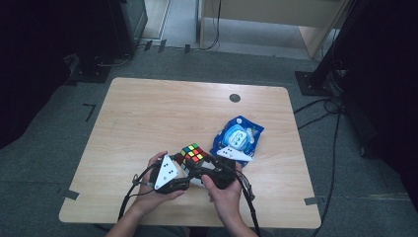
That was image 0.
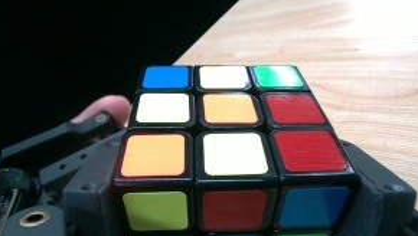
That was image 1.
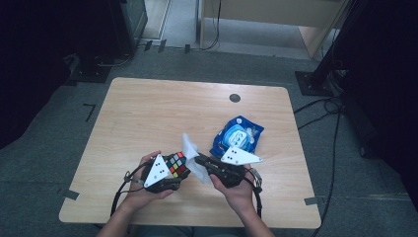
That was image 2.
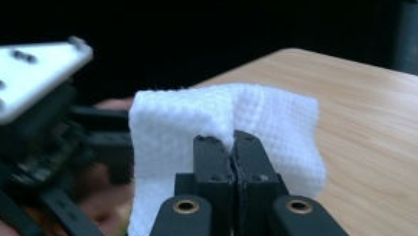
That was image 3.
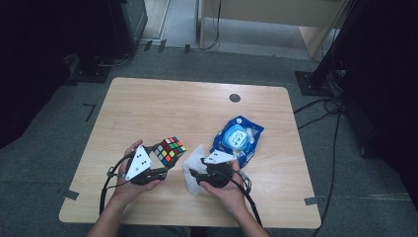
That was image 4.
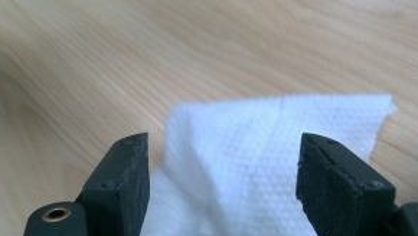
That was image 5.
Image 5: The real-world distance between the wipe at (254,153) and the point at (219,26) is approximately 0.110 m.
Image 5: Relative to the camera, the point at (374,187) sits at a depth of 0.068 m.
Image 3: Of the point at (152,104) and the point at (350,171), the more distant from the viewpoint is the point at (350,171).
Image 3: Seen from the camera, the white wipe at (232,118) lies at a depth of 0.109 m.
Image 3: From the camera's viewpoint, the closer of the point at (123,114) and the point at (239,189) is the point at (239,189).
